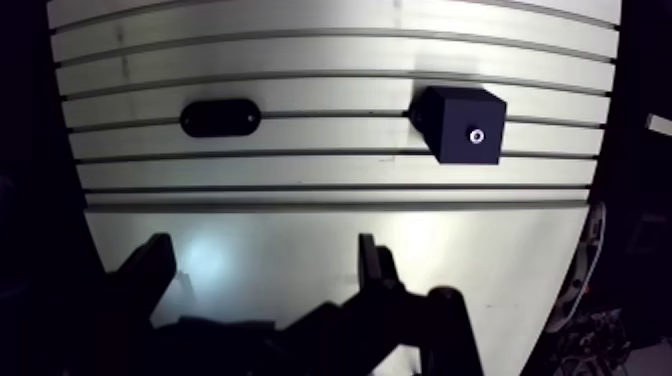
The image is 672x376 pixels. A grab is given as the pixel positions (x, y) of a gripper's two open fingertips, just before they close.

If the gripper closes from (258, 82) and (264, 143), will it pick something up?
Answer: No

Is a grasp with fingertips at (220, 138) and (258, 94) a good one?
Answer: No

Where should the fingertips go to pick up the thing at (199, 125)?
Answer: [[234, 87], [242, 145]]

